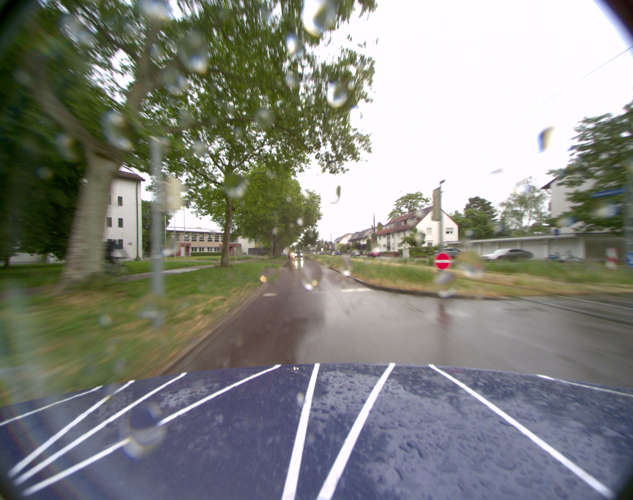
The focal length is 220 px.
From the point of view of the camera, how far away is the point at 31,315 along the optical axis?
464 cm

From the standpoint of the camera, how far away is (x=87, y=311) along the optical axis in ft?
17.1

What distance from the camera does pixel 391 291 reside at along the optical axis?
312 inches

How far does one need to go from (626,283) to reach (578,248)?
54.9ft

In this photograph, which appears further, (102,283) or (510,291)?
(510,291)

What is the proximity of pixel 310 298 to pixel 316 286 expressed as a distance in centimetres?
227

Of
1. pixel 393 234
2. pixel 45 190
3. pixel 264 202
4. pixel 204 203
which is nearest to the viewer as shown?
pixel 45 190

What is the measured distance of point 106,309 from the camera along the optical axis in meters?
5.13

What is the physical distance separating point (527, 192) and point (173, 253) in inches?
3203

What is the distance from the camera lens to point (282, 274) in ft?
54.2

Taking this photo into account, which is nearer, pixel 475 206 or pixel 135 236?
pixel 135 236

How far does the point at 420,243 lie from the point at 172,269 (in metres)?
38.5

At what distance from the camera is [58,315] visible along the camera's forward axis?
4824 mm

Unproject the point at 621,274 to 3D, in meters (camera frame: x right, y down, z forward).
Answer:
(11.95, 0.88, 8.74)

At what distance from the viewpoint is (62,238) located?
39.4 ft

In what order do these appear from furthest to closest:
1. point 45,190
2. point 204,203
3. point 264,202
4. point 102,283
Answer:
point 264,202, point 204,203, point 45,190, point 102,283

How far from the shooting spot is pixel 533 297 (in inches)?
273

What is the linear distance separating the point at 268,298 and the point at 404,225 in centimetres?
5038

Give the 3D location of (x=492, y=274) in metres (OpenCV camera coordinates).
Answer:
(10.13, 1.28, 12.85)

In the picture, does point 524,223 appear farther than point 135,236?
Yes

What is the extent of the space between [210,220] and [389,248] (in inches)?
1732

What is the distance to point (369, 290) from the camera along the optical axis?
8.70 m

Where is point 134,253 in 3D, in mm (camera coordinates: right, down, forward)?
(-26223, 199, 31756)
